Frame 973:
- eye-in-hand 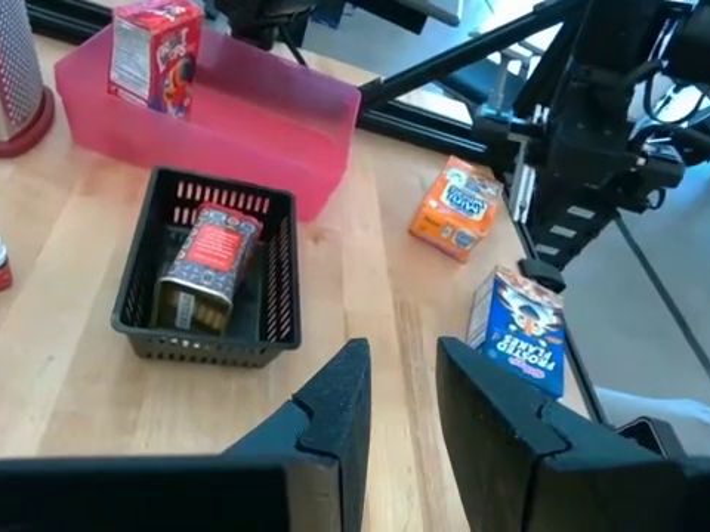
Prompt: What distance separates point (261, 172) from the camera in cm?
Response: 41.4

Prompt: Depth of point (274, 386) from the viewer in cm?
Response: 33.7

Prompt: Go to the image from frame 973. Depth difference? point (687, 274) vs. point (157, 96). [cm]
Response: 204.8

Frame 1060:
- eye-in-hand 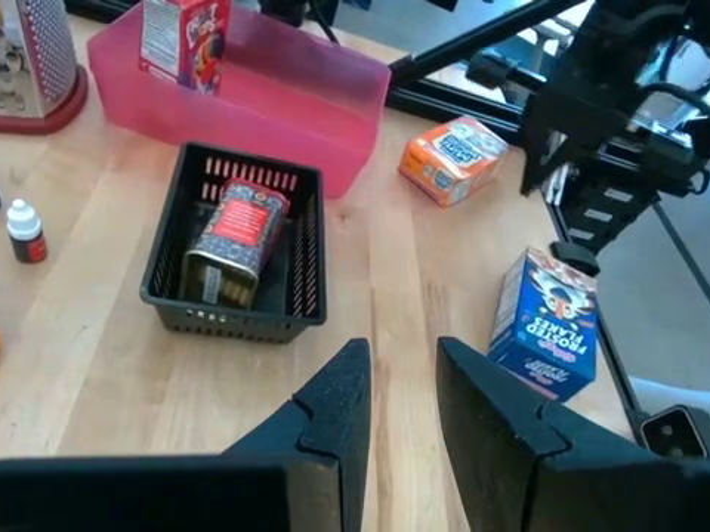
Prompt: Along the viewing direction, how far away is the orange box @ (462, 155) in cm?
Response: 50.3

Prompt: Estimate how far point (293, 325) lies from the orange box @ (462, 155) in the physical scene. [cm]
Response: 29.2

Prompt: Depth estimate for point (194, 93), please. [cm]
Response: 39.1

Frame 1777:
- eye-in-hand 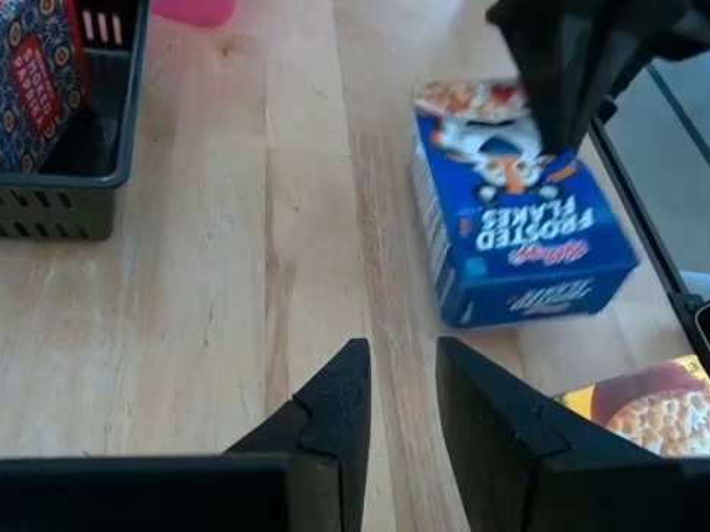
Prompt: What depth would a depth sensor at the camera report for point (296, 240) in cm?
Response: 22.8

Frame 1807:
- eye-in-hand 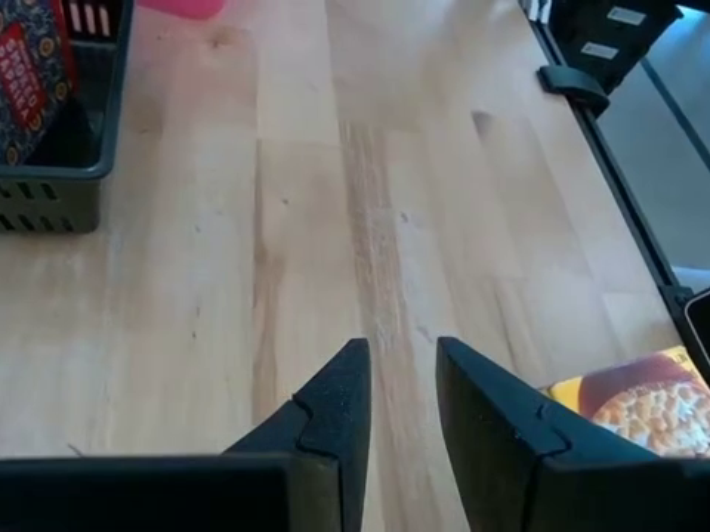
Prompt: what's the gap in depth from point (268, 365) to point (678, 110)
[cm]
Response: 196.8

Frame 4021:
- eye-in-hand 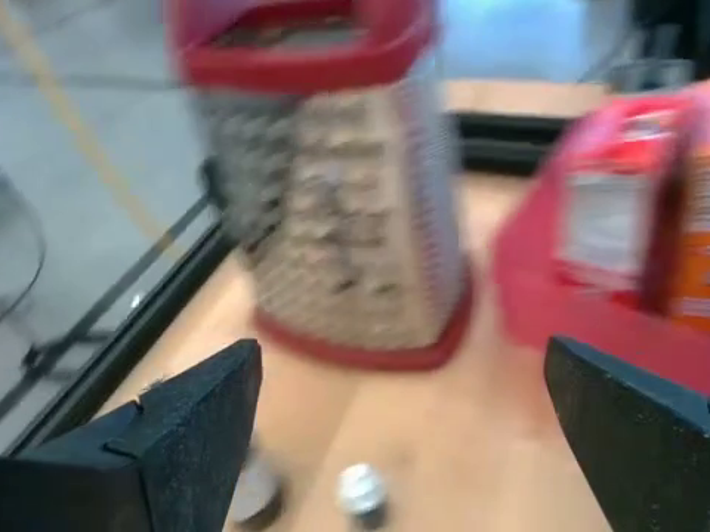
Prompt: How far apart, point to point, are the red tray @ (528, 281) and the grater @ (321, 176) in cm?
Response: 12.3

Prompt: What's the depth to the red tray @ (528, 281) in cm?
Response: 25.5

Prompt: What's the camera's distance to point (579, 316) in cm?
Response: 24.9

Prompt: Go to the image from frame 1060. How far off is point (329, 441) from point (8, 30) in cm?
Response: 41.9

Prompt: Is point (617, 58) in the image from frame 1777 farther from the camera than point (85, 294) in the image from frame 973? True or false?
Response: false

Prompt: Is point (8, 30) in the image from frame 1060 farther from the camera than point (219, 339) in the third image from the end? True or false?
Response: true

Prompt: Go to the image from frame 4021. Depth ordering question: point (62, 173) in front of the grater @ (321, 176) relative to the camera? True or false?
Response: false

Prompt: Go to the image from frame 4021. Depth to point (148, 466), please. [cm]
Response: 6.1

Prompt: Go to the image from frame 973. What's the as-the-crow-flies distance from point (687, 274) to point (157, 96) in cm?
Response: 280.0

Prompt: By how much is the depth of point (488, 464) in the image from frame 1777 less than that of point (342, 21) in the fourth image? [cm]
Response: 26.4

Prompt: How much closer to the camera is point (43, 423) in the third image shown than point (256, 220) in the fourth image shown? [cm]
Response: 6.7

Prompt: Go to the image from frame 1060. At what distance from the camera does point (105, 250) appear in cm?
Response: 34.6

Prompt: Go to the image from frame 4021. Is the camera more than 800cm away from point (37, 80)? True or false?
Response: false

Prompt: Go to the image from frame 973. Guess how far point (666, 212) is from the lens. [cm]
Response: 290.1

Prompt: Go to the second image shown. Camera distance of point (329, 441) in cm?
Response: 6.2

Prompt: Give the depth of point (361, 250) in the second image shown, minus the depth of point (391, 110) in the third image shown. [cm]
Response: 12.9

